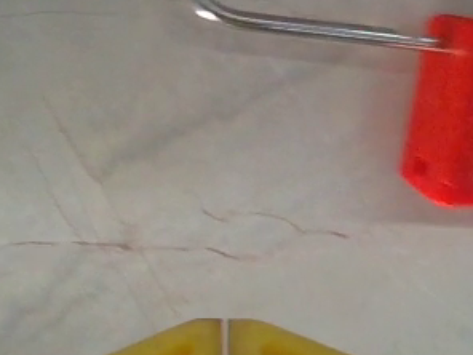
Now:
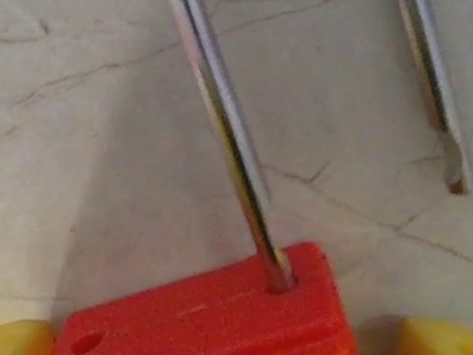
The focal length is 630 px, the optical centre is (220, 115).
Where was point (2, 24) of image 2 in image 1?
out of view
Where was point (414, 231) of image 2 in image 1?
out of view
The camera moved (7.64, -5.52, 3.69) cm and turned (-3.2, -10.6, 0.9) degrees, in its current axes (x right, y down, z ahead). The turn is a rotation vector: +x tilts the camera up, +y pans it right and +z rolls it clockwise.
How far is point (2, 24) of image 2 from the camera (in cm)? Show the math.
Same point in image 1: out of view, so can't triangulate
Depth by eye ~ 8.0 cm
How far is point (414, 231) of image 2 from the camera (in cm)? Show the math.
Same point in image 1: out of view, so can't triangulate
Depth by eye ~ 8.8 cm
